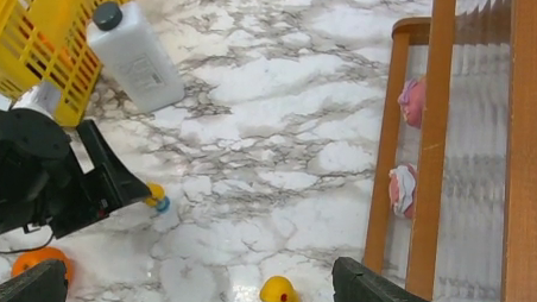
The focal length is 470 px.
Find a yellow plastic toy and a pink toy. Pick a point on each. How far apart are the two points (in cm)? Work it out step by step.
Yellow plastic toy: pixel (279, 295), depth ≈ 49.6 cm
Pink toy: pixel (411, 101), depth ≈ 51.4 cm
Gap in the image plane ≈ 25.8 cm
Depth gap = 51.4 - 49.6 = 1.8 cm
Total distance = √(gap in the image plane² + depth gap²) = √(25.8² + 1.8²) = 25.9 cm
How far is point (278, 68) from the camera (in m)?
0.67
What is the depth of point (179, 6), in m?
0.79
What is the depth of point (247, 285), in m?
0.57
